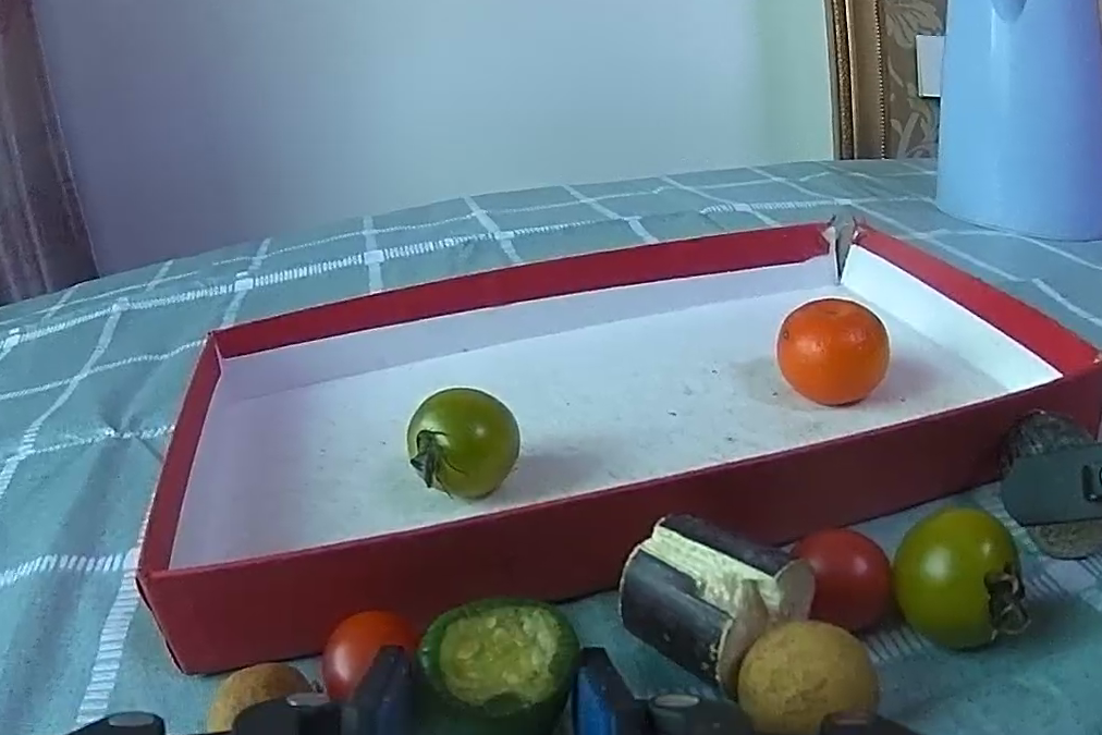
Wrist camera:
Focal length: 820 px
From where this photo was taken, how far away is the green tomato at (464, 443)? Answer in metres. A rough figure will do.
Depth: 0.24 metres.
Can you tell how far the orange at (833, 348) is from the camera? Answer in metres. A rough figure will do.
About 0.27 metres.
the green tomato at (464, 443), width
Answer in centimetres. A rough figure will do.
I'd estimate 3 centimetres.
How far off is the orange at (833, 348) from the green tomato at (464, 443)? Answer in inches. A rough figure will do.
It's about 5 inches.
